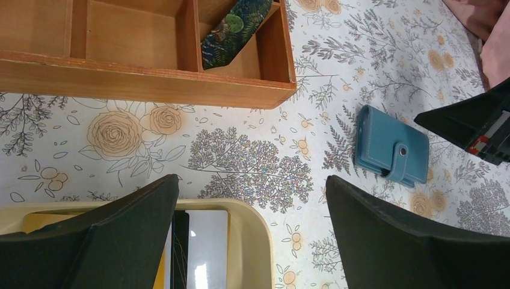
Input: What lateral offset separates the card holder near 392,144 from the gripper's fingertips?
Output: right by 17 cm
Input: Relative to my gripper, is the dark blue-green leaf-patterned necktie on the left or the right?
Output: left
Input: Left or right: where is the orange wooden divided tray near 112,49 relative to the jaws?
Output: left
